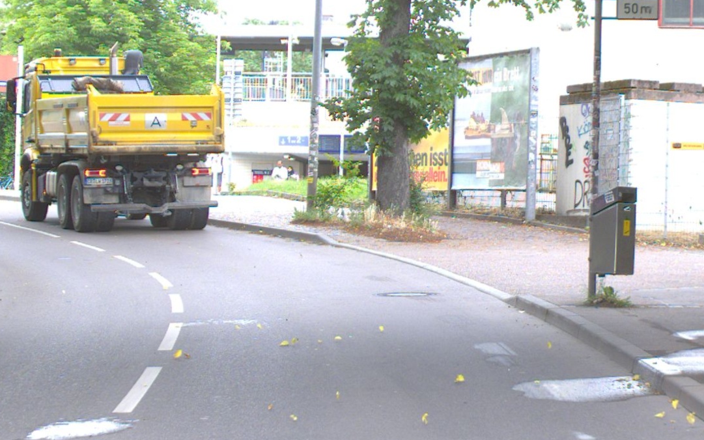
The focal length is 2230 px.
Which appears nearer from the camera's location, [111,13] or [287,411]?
[287,411]

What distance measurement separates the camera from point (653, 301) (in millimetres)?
22370

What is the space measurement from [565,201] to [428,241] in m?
13.4

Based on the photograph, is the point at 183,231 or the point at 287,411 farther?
the point at 183,231

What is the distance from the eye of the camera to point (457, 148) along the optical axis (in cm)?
4561

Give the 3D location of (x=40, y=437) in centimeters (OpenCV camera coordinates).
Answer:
(-179, 124, 1289)

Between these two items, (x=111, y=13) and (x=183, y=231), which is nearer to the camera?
(x=183, y=231)

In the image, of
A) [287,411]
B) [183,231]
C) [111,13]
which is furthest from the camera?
[111,13]

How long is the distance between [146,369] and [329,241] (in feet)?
67.1

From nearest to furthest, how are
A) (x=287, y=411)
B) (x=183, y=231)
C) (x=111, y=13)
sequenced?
(x=287, y=411), (x=183, y=231), (x=111, y=13)

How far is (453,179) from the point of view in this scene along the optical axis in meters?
45.7

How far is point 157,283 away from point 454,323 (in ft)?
24.7

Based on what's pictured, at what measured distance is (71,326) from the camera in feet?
69.7

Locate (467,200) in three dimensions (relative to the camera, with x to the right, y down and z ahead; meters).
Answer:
(2.37, -0.39, 45.57)

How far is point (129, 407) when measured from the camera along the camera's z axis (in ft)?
47.4

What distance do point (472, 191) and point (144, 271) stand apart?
49.1 feet

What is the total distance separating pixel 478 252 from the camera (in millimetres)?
33595

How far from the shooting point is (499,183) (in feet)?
144

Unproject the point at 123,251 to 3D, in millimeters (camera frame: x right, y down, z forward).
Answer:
(-3686, 503, 36110)

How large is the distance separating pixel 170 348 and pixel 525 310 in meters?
5.23

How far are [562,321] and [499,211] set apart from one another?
22298mm

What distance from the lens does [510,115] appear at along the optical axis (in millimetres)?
43328

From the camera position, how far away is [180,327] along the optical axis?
21.2 m
